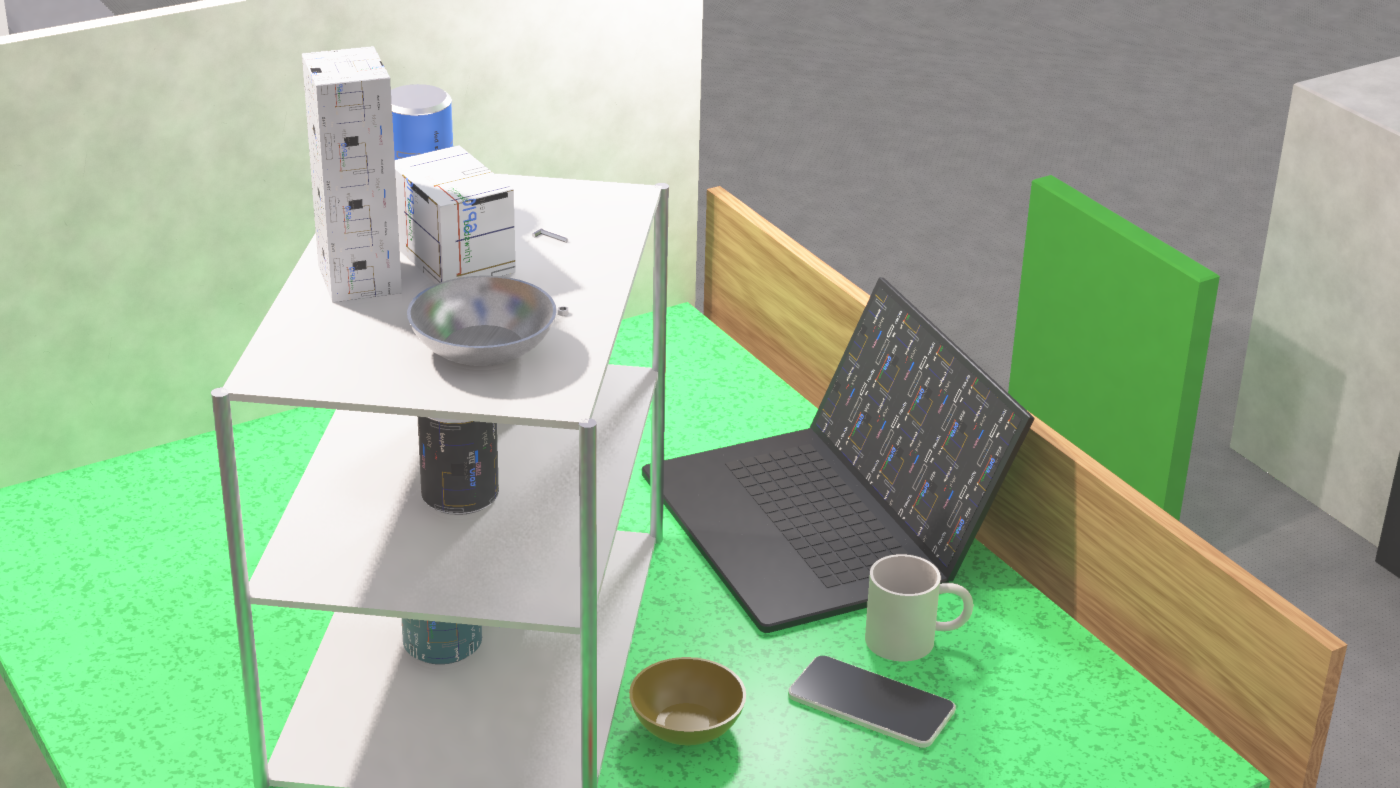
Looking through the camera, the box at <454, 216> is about 1.96 m away.
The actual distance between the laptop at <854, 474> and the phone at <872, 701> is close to 0.40 m.
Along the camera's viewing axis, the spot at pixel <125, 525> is 2.42 m out.
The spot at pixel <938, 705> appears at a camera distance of 2.17 m.
